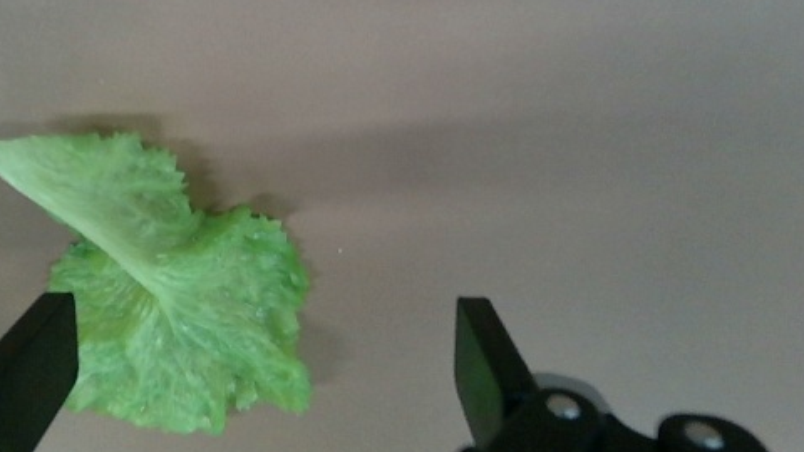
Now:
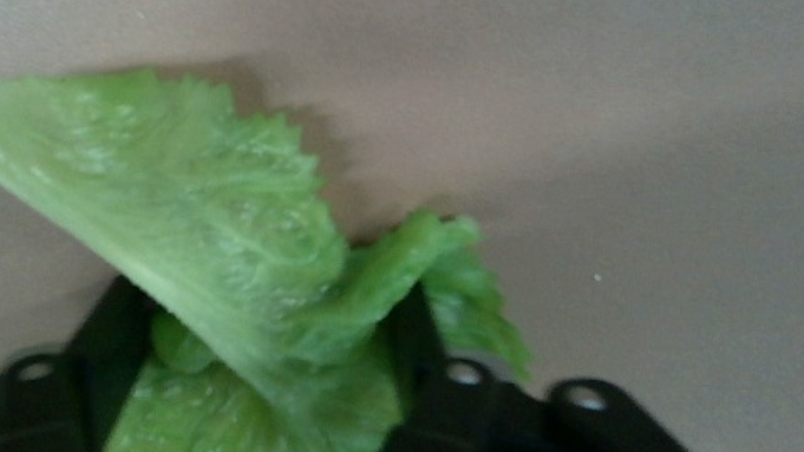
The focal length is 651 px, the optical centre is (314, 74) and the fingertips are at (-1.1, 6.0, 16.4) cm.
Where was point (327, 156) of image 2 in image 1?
[194, 168]
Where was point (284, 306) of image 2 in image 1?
[162, 245]
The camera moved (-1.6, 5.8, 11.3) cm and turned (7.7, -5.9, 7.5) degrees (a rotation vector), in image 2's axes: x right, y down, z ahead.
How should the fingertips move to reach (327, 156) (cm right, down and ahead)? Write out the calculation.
In image 1: (194, 168)
Lens distortion: small
Without the rotation = (194, 168) rotated by (-7.7, 5.9, -7.5) degrees = (279, 269)
Shift in y = 269 - 156 = 113 px
Pixels from centre = 269 - 74 = 195 px
Depth = (focal length · move down - pixels from centre · move ahead) / shift = (651 · 5.8 - 195 · 11.3) / 113 = (3775.8 - 2203.5) / 113 = 1572.3 / 113 = 13.9 cm
Right of the camera = (x - centre x) · depth / focal length = (327 - 314) · 13.9 / 651 = 0.3 cm
Down from the camera = (y - centre y) · depth / focal length = (156 - 74) · 13.9 / 651 = 1.8 cm
Offset = (right, down, depth) - fingertips = (0.3, 1.8, 13.9) - (-1.1, 6.0, 16.4) = (1.4, -4.2, -2.5) cm
If I closed now, would that point be between the fingertips? no
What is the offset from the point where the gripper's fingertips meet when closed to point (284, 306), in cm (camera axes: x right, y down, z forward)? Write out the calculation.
In image 1: (162, 245)
Lens distortion: small
Without the rotation = (162, 245) rotated by (-7.7, 5.9, -7.5) degrees = (256, 353)
Shift in y = 353 - 306 = 47 px
Pixels from centre = 353 - 74 = 279 px
Depth = (focal length · move down - pixels from centre · move ahead) / shift = (651 · 5.8 - 279 · 11.3) / 47 = (3775.8 - 3152.7) / 47 = 623.1 / 47 = 13.3 cm
Right of the camera = (x - centre x) · depth / focal length = (284 - 314) · 13.3 / 651 = -0.6 cm
Down from the camera = (y - centre y) · depth / focal length = (306 - 74) · 13.3 / 651 = 4.7 cm
Offset = (right, down, depth) - fingertips = (-0.6, 4.7, 13.3) - (-1.1, 6.0, 16.4) = (0.5, -1.3, -3.1) cm
If I closed now, would that point be between the fingertips? maybe
